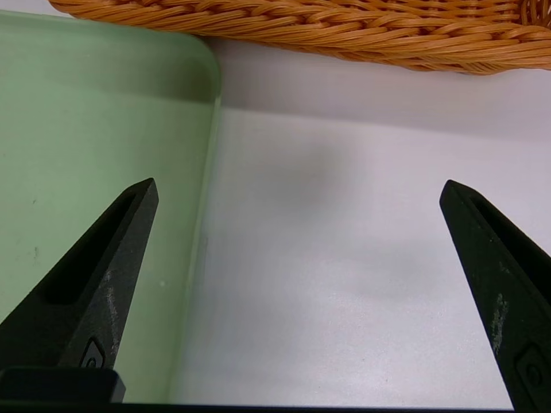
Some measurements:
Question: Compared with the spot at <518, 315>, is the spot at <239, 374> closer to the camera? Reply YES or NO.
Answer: NO

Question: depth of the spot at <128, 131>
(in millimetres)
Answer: I'd say 253 millimeters.

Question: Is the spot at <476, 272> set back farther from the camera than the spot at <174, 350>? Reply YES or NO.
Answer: NO

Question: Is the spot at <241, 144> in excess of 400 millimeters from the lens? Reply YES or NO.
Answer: NO

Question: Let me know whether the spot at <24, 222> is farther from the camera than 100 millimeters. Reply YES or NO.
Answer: YES

